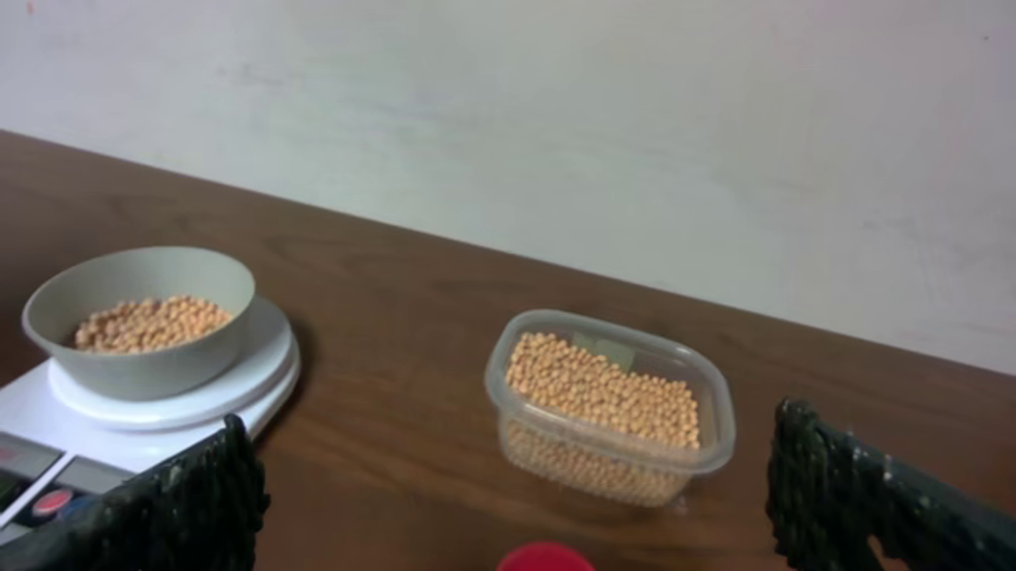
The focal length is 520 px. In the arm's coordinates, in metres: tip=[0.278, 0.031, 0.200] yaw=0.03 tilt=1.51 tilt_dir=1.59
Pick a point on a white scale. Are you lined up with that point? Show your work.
White scale: pixel (100, 430)
Going straight down, the gripper lands: below the picture
Error right in the picture ≈ -0.215 m
Error up in the picture ≈ 0.155 m
Picture right, in the arm's axes = (cos(yaw), sin(yaw)) = (cos(0.03), sin(0.03)) = (1.000, 0.030)
Picture up, in the arm's axes = (-sin(yaw), cos(yaw)) = (-0.030, 1.000)
Move = error right × picture right + error up × picture up = -0.215 × (1.000, 0.030) + 0.155 × (-0.030, 1.000) = (-0.220, 0.149) m
Goal = tip + move = (0.278, 0.031) + (-0.220, 0.149) = (0.058, 0.180) m
Length of the move = √((-0.220)² + 0.149²) = 0.266 m
Lined up (within 0.02 m)? 0.266 ≥ 0.02, so no
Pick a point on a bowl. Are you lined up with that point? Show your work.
Bowl: pixel (146, 272)
Going straight down, the gripper lands: below the picture
Error right in the picture ≈ -0.240 m
Error up in the picture ≈ 0.253 m
Picture right, in the arm's axes = (cos(yaw), sin(yaw)) = (cos(0.03), sin(0.03)) = (1.000, 0.030)
Picture up, in the arm's axes = (-sin(yaw), cos(yaw)) = (-0.030, 1.000)
Move = error right × picture right + error up × picture up = -0.240 × (1.000, 0.030) + 0.253 × (-0.030, 1.000) = (-0.248, 0.246) m
Goal = tip + move = (0.278, 0.031) + (-0.248, 0.246) = (0.030, 0.277) m
Length of the move = √((-0.248)² + 0.246²) = 0.349 m
Lined up (within 0.02 m)? 0.349 ≥ 0.02, so no
